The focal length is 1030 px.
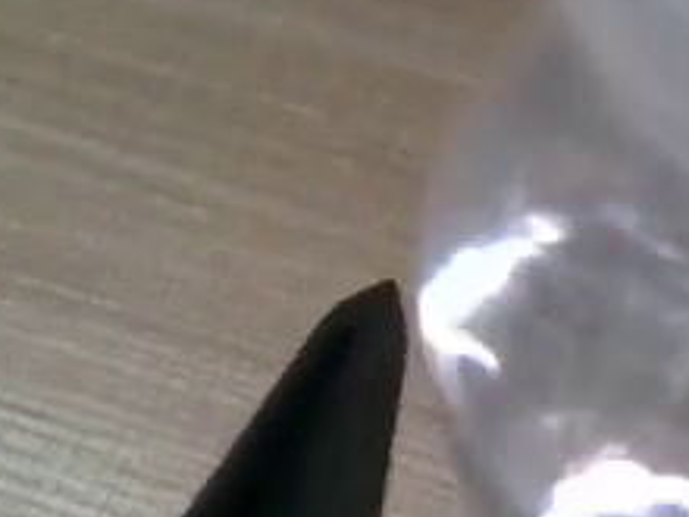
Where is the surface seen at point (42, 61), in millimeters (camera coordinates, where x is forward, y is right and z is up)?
(265, -66, 44)

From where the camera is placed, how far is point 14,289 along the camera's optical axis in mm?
233

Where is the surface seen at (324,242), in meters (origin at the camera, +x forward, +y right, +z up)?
(0.232, -0.003, 0.003)

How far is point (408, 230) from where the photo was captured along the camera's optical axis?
23.3 cm

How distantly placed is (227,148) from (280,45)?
32mm

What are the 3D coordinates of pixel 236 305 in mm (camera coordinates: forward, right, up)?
(226, -21, -10)

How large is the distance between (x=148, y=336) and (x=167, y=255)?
0.019 m

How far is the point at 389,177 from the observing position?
0.240 metres

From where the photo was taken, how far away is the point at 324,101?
25.2 cm

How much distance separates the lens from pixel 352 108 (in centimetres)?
25.0

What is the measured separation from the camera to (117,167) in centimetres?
24.7

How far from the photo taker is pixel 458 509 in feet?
0.678

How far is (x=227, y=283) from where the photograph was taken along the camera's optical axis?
0.229 m

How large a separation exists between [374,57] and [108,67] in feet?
0.198

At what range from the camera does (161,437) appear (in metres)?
0.213

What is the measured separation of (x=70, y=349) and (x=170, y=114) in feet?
0.199
